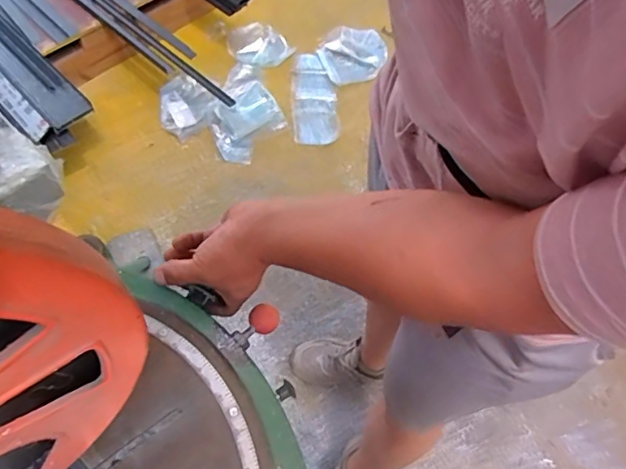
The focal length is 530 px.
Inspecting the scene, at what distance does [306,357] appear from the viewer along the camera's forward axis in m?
1.212

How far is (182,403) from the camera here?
46.0 centimetres

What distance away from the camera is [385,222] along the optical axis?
38.9cm

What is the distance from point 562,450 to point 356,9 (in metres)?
1.456

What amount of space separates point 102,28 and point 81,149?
0.361 m

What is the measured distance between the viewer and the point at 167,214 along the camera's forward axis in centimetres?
137.5

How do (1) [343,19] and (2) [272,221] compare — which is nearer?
(2) [272,221]

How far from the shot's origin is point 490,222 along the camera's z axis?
1.166ft

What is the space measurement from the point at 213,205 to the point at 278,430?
102.0cm

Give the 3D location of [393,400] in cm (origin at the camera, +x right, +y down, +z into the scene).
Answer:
(10.5, 21.8, 70.3)

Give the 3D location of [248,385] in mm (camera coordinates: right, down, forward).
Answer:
(-57, 134, 473)

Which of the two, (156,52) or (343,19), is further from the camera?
(343,19)

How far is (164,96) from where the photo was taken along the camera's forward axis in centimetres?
155.4

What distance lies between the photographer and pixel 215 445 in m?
0.447

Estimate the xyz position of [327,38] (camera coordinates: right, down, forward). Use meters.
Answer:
(0.048, -0.648, 1.761)

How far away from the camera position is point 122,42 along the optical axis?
1578 millimetres

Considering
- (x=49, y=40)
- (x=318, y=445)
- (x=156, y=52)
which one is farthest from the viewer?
(x=156, y=52)

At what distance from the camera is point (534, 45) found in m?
0.275

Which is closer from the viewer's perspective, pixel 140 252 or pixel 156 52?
pixel 140 252

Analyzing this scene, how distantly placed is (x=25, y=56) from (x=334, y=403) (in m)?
1.169

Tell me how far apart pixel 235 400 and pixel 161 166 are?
44.15 inches

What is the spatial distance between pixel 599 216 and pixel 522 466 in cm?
114.0

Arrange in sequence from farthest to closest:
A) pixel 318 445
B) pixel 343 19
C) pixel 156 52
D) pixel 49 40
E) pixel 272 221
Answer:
1. pixel 343 19
2. pixel 156 52
3. pixel 49 40
4. pixel 318 445
5. pixel 272 221
